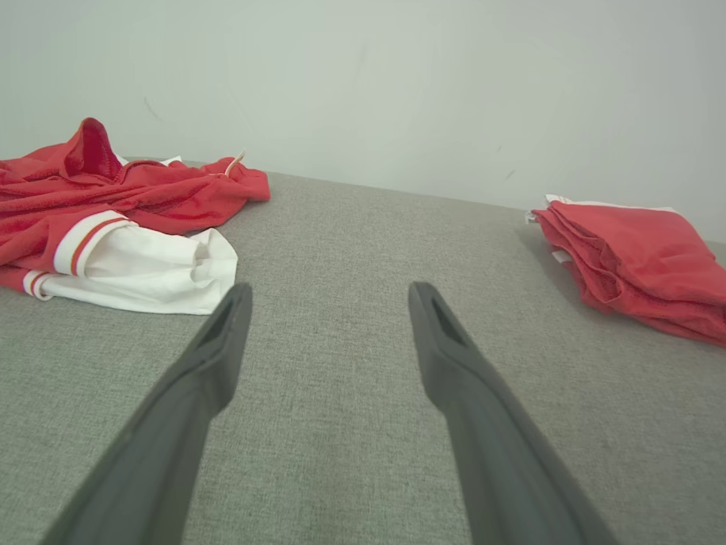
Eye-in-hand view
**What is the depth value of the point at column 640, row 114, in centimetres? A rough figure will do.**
60

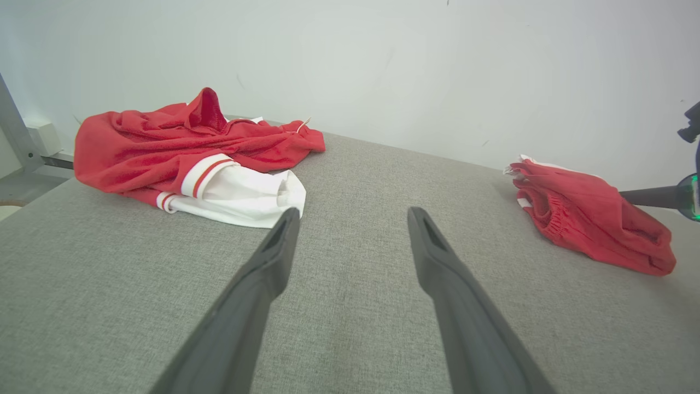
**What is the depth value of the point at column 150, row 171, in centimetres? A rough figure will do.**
23

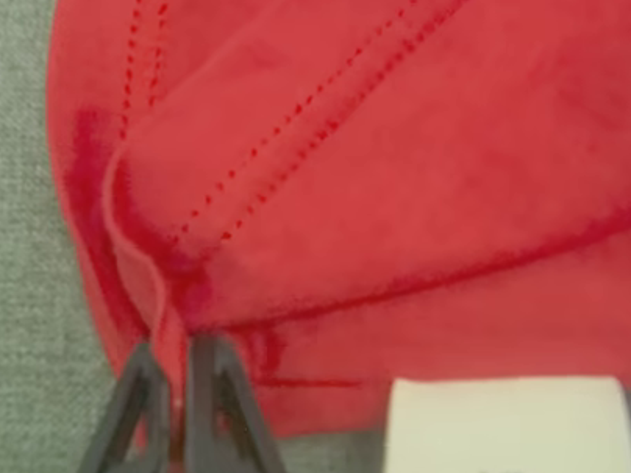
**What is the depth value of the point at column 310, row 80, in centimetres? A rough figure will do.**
12

